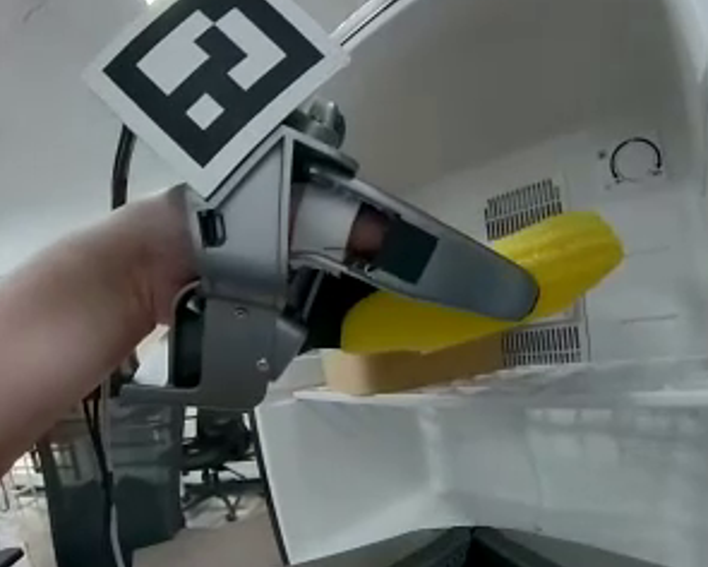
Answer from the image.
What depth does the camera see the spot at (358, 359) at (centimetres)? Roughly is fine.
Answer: Roughly 28 centimetres.
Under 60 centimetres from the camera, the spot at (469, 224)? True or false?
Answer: True.
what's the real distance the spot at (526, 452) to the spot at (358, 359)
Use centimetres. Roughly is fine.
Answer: Roughly 22 centimetres.
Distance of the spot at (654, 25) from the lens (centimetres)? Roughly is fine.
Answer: Roughly 16 centimetres.
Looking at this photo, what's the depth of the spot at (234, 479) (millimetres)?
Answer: Roughly 2496 millimetres.
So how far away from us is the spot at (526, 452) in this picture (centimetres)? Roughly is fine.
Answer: Roughly 33 centimetres.
